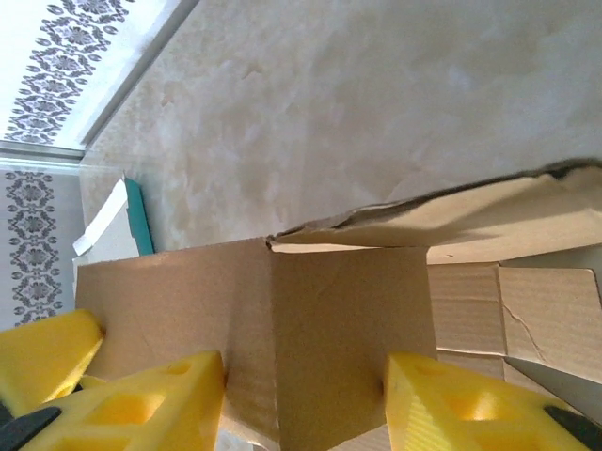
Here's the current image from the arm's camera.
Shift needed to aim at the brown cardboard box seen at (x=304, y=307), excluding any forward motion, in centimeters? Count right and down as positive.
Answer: [0.0, -1.8]
